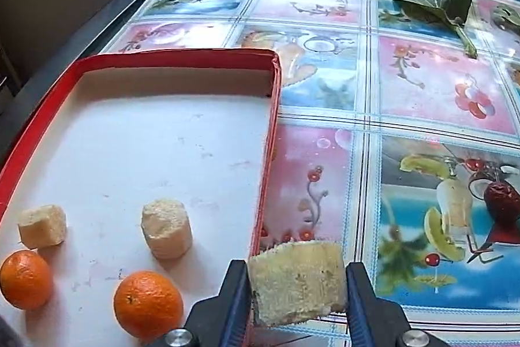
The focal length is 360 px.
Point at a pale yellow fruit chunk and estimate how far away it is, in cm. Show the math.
Location: (298, 280)
Opposite edges: (251, 287), (345, 275)
Apparent span = sqrt((345 - 251)**2 + (287 - 275)**2) = 95 px
True span ~ 2.9 cm
Distance = focal length * true span / apparent span = 360 * 2.9 / 95 = 11.0 cm
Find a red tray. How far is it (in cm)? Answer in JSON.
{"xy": [268, 158], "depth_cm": 20.8}
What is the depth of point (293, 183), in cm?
23.5
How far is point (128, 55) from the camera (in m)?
0.283
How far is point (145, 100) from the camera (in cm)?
28.2
